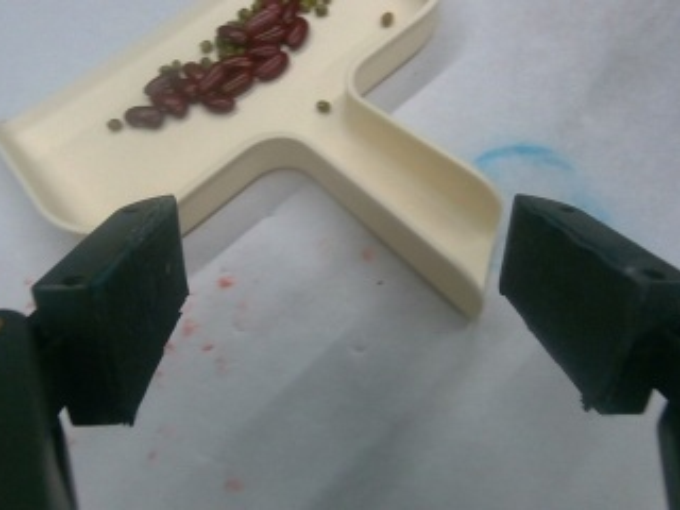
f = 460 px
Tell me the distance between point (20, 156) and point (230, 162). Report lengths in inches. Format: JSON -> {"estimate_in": 3.7}
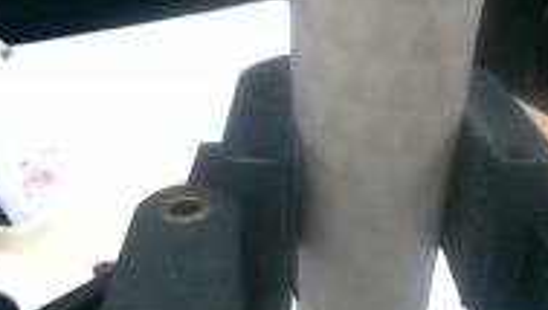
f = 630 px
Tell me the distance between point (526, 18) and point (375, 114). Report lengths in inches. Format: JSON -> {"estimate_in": 61.7}
